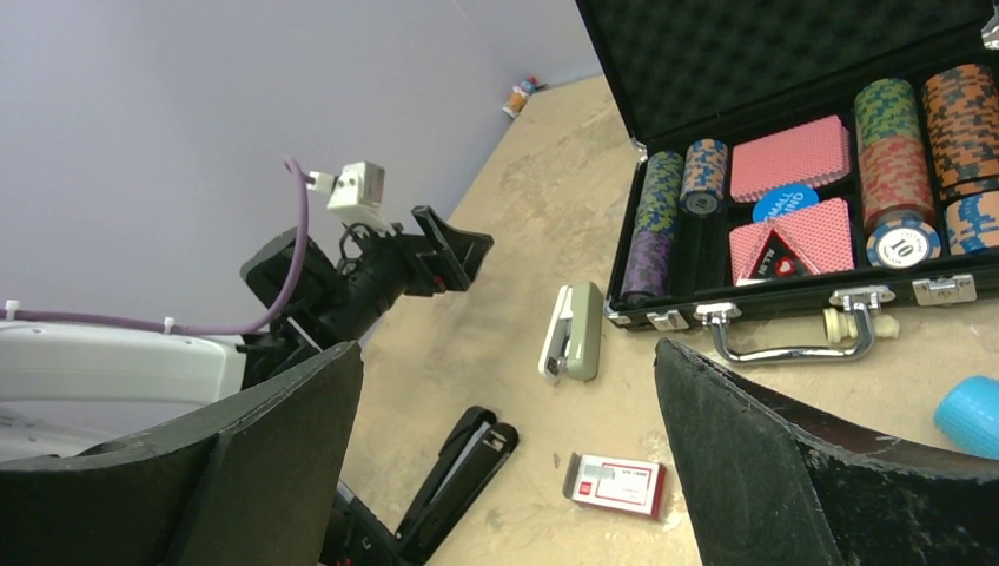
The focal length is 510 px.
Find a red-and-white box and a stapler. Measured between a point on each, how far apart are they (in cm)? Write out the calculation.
Red-and-white box: at (615, 484), depth ≈ 38.4 cm
Stapler: at (570, 350), depth ≈ 47.2 cm
Difference in the image plane ≈ 9.3 cm
Depth difference = 47.2 − 38.4 = 8.8 cm
Straight-line distance = √(difference in the image plane² + depth difference²) = √(9.3² + 8.8²) = 12.8 cm
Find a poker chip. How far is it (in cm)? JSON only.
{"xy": [904, 242], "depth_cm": 33.9}
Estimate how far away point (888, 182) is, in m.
0.35
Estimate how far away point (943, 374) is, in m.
0.31
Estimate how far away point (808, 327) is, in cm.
37.3
